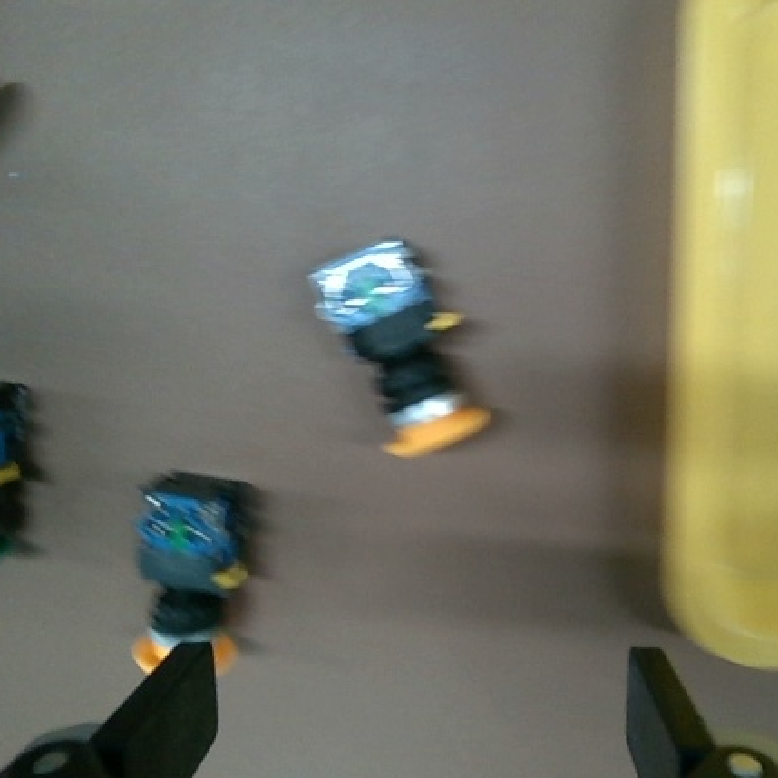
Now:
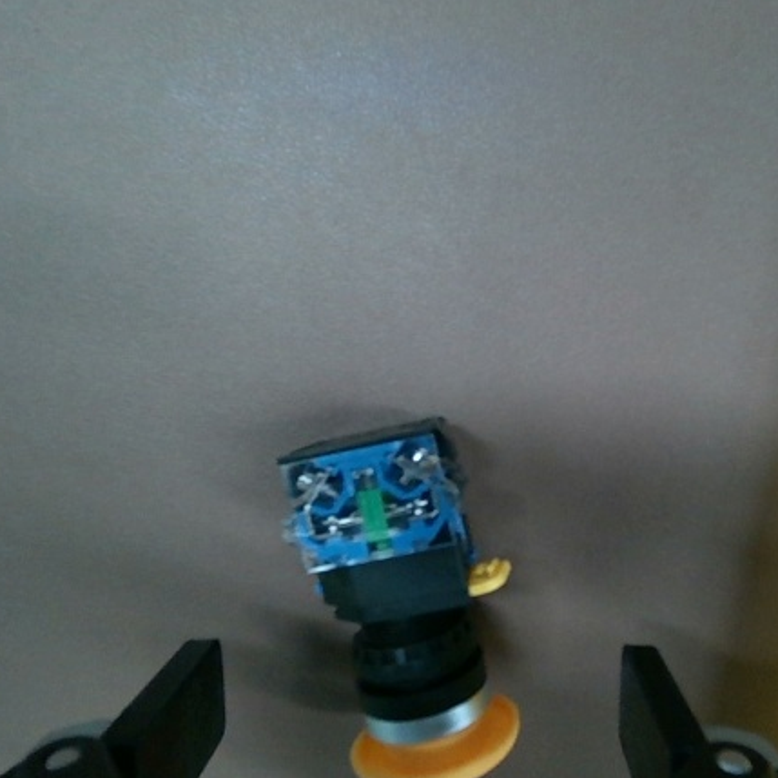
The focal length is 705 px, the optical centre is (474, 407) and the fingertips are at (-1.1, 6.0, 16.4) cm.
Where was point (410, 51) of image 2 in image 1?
[343, 15]
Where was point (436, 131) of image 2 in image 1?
[368, 64]
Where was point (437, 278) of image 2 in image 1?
[387, 155]
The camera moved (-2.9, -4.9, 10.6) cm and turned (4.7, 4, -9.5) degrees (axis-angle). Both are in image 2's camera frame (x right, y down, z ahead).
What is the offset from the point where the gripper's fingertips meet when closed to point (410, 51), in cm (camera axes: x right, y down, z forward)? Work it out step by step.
In image 1: (343, 15)
Lens distortion: small
Without the rotation = (343, 15) rotated by (-4.7, -4, 9.5) degrees = (358, 64)
Shift in x = 358 − 410 = -52 px
Pixels from centre = 358 − 474 = -116 px
Depth = (focal length × move right − pixels from centre × move ahead) / shift = (705 × (-2.9) − (-116) × 10.6) / (-52) = (-2044.5 − (-1229.6)) / (-52) = -814.9 / (-52) = 15.7 cm
Right of the camera = (x − centre x) × depth / focal length = (410 − 474) × 15.7 / 705 = -1.4 cm
Down from the camera = (y − centre y) × depth / focal length = (51 − 407) × 15.7 / 705 = -7.9 cm
From the fingertips = (right, down, depth) − fingertips = (-1.4, -7.9, 15.7) − (-1.1, 6.0, 16.4) = (-0.3, -13.9, -0.7) cm
Between the fingers? no
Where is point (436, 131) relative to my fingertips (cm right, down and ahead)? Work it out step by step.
In image 1: (368, 64)
Lens distortion: small
Without the rotation = (368, 64) rotated by (-4.7, -4, 9.5) degrees = (374, 113)
Shift in x = 374 − 436 = -62 px
Pixels from centre = 374 − 474 = -100 px
Depth = (focal length × move right − pixels from centre × move ahead) / shift = (705 × (-2.9) − (-100) × 10.6) / (-62) = (-2044.5 − (-1060)) / (-62) = -984.5 / (-62) = 15.9 cm
Right of the camera = (x − centre x) × depth / focal length = (436 − 474) × 15.9 / 705 = -0.9 cm
Down from the camera = (y − centre y) × depth / focal length = (131 − 407) × 15.9 / 705 = -6.2 cm
From the fingertips = (right, down, depth) − fingertips = (-0.9, -6.2, 15.9) − (-1.1, 6.0, 16.4) = (0.2, -12.2, -0.5) cm
Between the fingers? no
